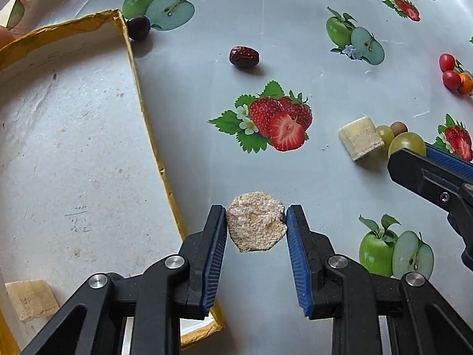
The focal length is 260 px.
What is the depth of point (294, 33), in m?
0.28
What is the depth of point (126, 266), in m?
0.16
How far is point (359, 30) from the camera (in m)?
0.31
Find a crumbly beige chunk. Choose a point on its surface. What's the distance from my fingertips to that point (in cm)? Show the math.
Where the fingertips would meet: at (254, 214), depth: about 13.1 cm
Crumbly beige chunk: at (255, 218), depth: about 11.4 cm
Ahead = object depth - fingertip depth = 11.4 - 13.1 = -1.7 cm
Right of the fingertips: about 0.1 cm
Down from the fingertips: about -0.2 cm
Straight-line distance = sqrt(ahead^2 + right^2 + down^2) = sqrt((-1.7)^2 + 0.1^2 + (-0.2)^2) = 1.7 cm
